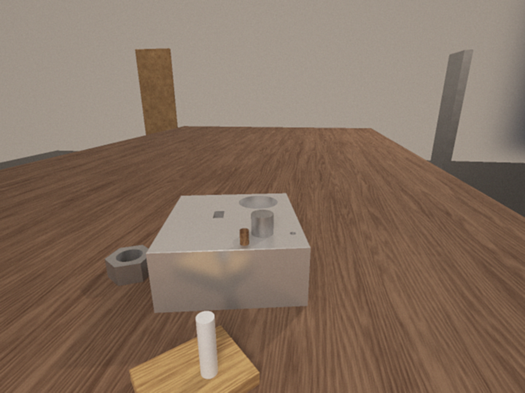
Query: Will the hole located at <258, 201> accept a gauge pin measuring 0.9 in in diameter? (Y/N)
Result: Y
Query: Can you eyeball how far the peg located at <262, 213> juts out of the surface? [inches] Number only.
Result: 0.7
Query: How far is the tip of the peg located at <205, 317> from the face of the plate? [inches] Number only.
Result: 1.6
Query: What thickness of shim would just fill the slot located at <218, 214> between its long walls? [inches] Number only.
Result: 0.4
